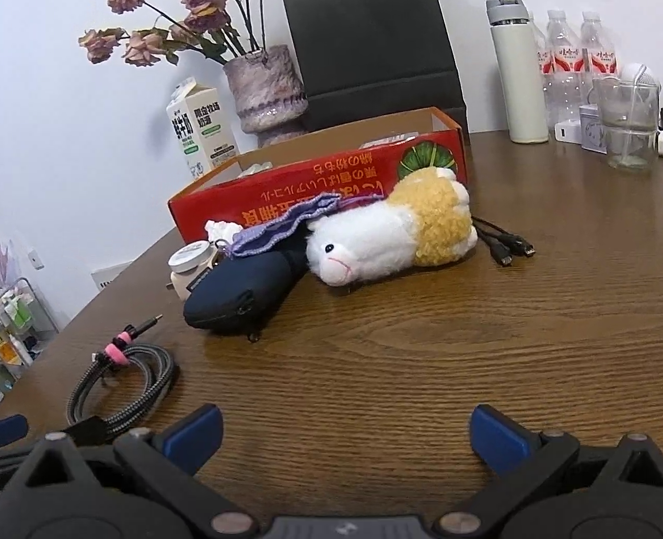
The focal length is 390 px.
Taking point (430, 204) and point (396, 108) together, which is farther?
point (396, 108)

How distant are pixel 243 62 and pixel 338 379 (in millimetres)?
597

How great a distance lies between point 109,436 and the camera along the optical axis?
18.7cm

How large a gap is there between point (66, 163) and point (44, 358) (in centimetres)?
92.5

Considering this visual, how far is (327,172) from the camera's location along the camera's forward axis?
37.7 cm

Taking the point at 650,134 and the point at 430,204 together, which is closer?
the point at 430,204

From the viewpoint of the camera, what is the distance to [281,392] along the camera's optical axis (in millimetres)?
201

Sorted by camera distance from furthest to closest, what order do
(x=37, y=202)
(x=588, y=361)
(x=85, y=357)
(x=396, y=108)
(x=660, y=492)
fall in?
(x=37, y=202)
(x=396, y=108)
(x=85, y=357)
(x=588, y=361)
(x=660, y=492)

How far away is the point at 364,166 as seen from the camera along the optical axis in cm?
36.9

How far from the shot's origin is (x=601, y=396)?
13.6 centimetres

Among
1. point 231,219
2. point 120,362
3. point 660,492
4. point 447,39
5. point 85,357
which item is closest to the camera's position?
point 660,492

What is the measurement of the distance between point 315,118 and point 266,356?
1.660 feet

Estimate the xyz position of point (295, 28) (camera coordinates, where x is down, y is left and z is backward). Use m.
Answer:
(-0.407, 0.063, -0.562)

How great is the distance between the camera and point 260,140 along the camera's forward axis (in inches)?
27.24

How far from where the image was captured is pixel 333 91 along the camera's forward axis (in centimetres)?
60.2

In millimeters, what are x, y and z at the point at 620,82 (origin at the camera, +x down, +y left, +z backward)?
(-224, -315, -309)

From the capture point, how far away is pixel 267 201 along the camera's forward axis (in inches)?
15.83

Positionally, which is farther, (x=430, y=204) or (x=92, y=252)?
(x=92, y=252)

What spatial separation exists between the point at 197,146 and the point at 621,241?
2.024ft

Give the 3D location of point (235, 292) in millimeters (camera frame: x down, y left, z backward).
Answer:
(14, 62, -248)

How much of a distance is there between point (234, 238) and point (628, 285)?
0.29 metres

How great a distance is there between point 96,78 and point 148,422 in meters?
1.00

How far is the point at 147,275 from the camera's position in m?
0.45
